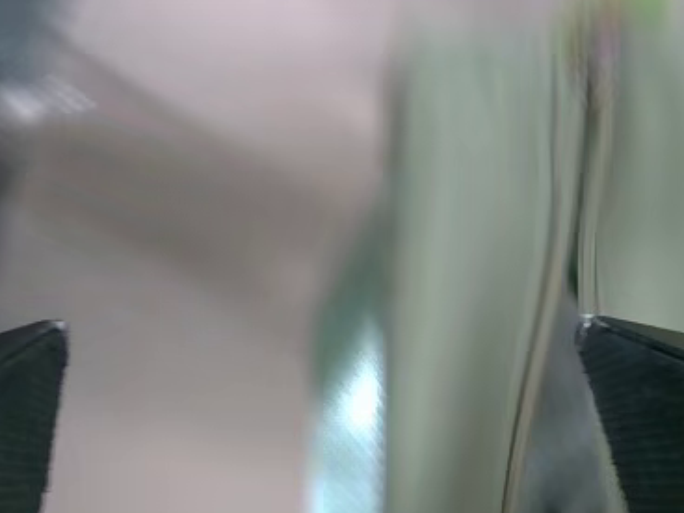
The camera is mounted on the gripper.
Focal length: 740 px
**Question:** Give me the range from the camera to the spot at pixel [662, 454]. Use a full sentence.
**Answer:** Looking through the camera, the spot at pixel [662, 454] is about 3.5 in away.

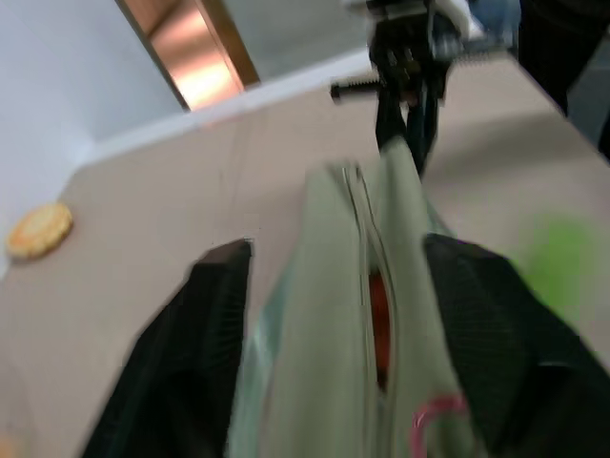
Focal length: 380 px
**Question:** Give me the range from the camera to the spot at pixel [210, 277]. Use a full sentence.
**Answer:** Looking through the camera, the spot at pixel [210, 277] is about 3.0 in away.

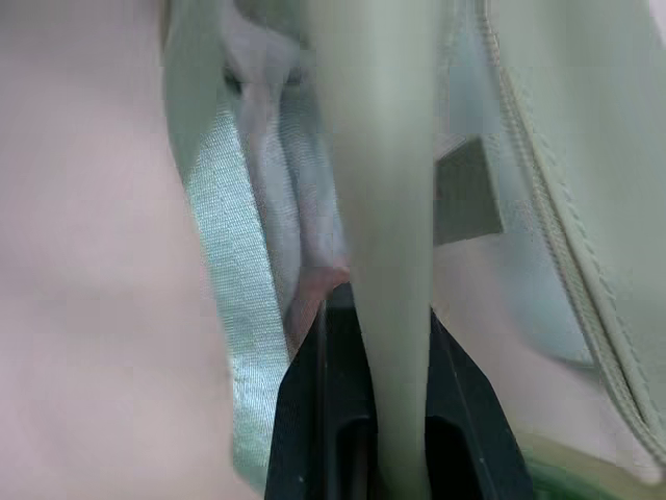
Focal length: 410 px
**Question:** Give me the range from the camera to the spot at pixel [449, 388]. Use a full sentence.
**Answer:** Looking through the camera, the spot at pixel [449, 388] is about 2.4 in away.

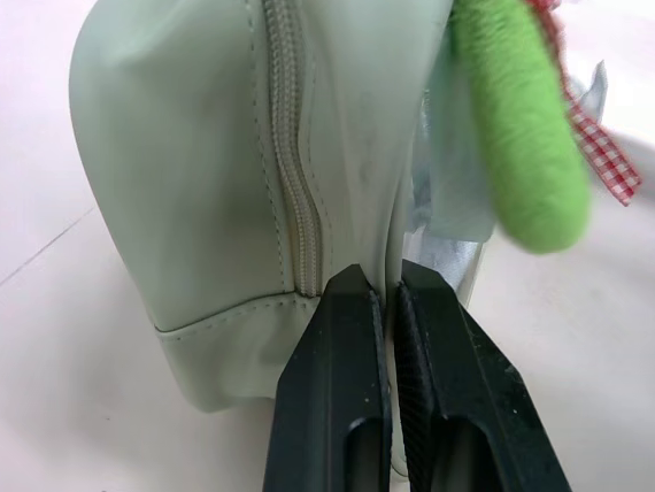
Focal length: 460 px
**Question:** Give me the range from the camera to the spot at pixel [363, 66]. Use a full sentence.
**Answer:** Looking through the camera, the spot at pixel [363, 66] is about 2.9 in away.

